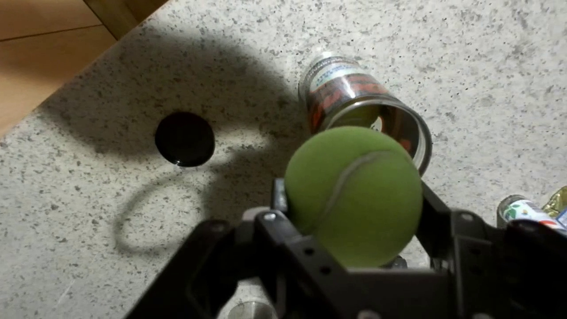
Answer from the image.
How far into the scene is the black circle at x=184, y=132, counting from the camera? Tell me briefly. I'd say 43 centimeters.
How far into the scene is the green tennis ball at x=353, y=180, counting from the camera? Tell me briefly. I'd say 14 centimeters.
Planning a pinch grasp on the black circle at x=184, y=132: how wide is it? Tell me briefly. Maybe 8 centimeters.
